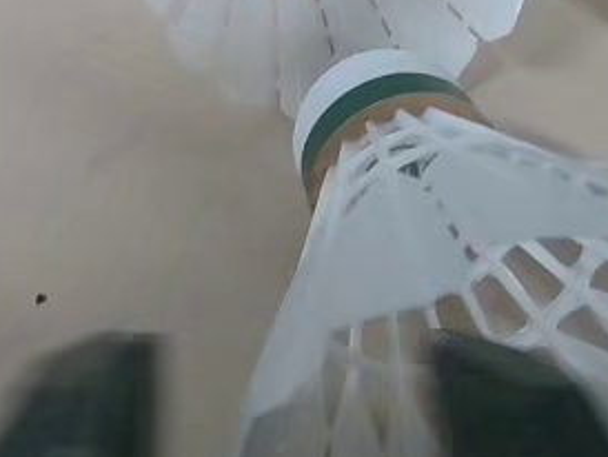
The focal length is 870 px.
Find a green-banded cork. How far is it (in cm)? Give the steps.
Pixel: (378, 85)
Edges: (293, 147), (449, 78)
Size in the image = sqrt((449 - 293)**2 + (147 - 78)**2) = 171 px
Physical size ~ 2.5 cm
Depth = focal length * physical size / size in the image = 870 * 2.5 / 171 = 12.7 cm
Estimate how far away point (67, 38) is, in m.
0.174
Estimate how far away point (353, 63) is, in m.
0.140
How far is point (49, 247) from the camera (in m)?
0.145
